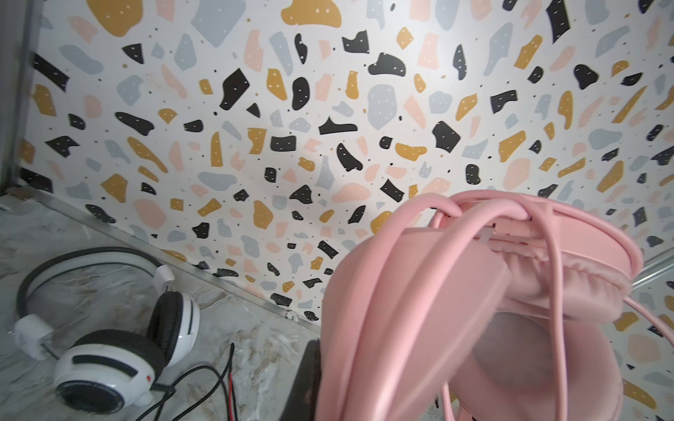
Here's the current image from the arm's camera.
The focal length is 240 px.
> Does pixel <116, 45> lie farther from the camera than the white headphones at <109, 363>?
Yes
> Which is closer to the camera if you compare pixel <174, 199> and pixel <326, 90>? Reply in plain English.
When pixel <174, 199> and pixel <326, 90> are compared by distance to the camera, the closer is pixel <326, 90>.
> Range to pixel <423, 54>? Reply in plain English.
Pixel <423, 54> is at a depth of 0.341 metres.
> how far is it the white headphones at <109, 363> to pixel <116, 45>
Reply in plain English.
A straight line from the white headphones at <109, 363> to pixel <116, 45> would be 0.370 metres long.
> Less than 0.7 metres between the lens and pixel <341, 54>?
Yes
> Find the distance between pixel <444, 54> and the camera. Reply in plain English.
Pixel <444, 54> appears at a camera distance of 0.343 metres.
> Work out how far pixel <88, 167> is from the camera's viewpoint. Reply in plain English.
Seen from the camera, pixel <88, 167> lies at a depth of 0.395 metres.
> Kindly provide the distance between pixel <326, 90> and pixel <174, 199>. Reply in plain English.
Pixel <326, 90> and pixel <174, 199> sit about 0.331 metres from each other.
